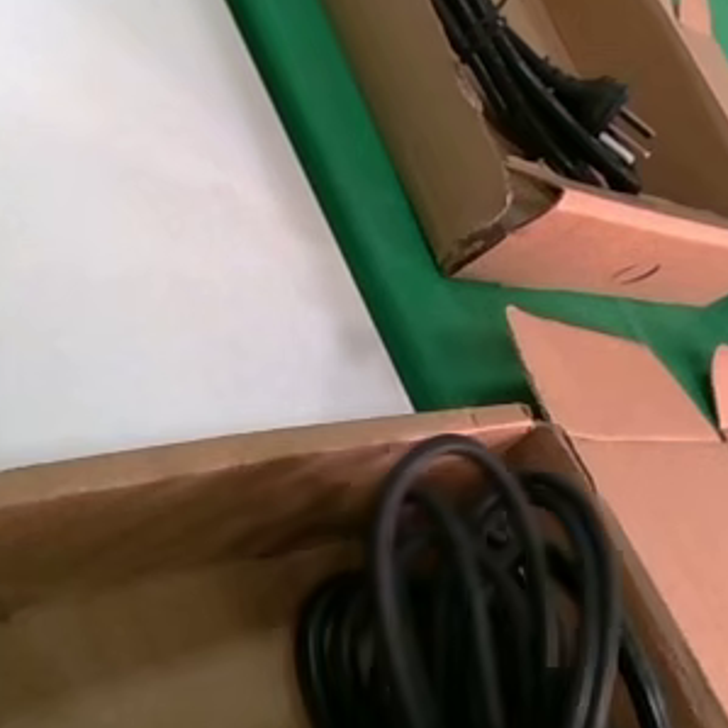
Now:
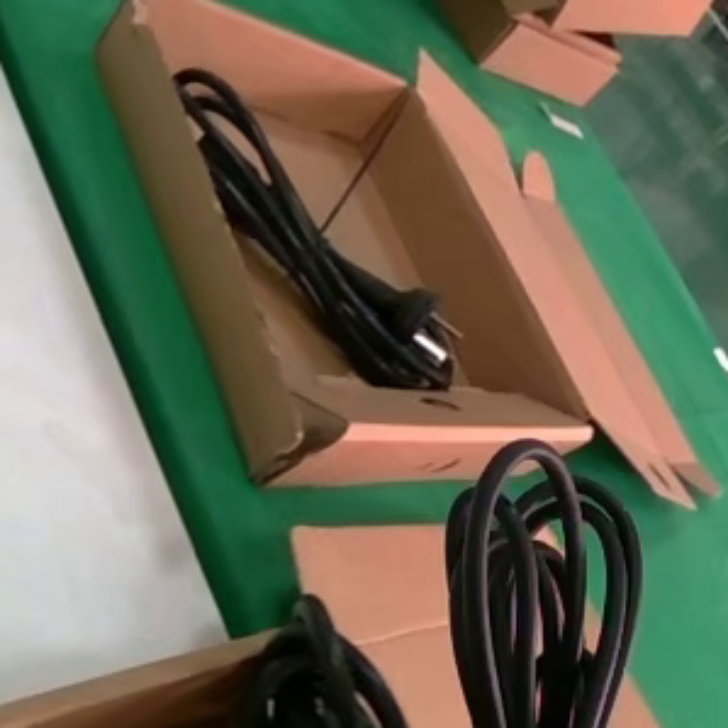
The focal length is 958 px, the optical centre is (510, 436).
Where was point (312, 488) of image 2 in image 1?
[501, 285]
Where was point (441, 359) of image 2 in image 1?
[630, 160]
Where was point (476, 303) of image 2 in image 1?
[653, 115]
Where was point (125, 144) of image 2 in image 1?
out of view
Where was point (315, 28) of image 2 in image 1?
out of view
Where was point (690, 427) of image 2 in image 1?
out of view
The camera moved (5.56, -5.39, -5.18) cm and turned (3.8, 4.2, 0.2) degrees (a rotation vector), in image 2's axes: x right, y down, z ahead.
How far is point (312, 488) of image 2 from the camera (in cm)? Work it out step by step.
In image 1: (501, 285)
Lens distortion: small
Without the rotation = (501, 285) rotated by (-3.8, -4.2, -0.2) degrees = (431, 349)
Parallax in y = 349 - 488 = -139 px
Pixels from centre = 349 - 436 = -87 px
Depth = (focal length · move down - pixels from centre · move ahead) / parallax = (958 · (-5.39) - (-87) · (-5.18)) / (-139) = (-5163.62 - 450.66) / (-139) = -5614.28 / (-139) = 40.4 cm
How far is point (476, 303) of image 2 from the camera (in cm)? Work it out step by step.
In image 1: (653, 115)
Lens distortion: small
Without the rotation = (653, 115) rotated by (-3.8, -4.2, -0.2) degrees = (579, 186)
Parallax in y = 186 - 303 = -117 px
Pixels from centre = 186 - 436 = -250 px
Depth = (focal length · move down - pixels from centre · move ahead) / parallax = (958 · (-5.39) - (-250) · (-5.18)) / (-117) = (-5163.62 - 1295) / (-117) = -6458.62 / (-117) = 55.2 cm
